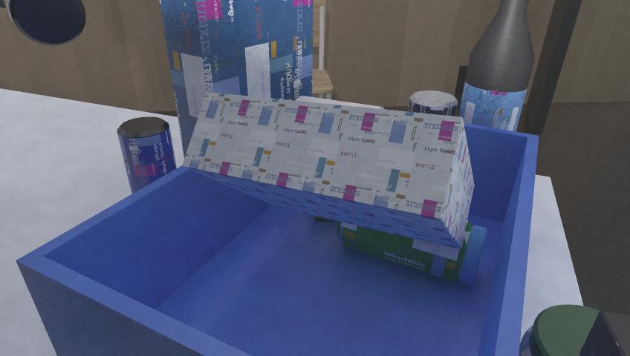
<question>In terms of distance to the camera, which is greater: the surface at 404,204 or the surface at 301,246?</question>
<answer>the surface at 301,246</answer>
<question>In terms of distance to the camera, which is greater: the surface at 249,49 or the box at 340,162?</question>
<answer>the surface at 249,49</answer>
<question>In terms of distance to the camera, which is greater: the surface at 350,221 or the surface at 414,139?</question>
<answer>the surface at 350,221</answer>
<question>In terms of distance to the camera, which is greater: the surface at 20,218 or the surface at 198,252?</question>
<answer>the surface at 20,218</answer>
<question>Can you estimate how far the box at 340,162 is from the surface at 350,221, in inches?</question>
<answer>5.6 in</answer>
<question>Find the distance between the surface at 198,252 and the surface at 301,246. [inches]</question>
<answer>4.5 in</answer>
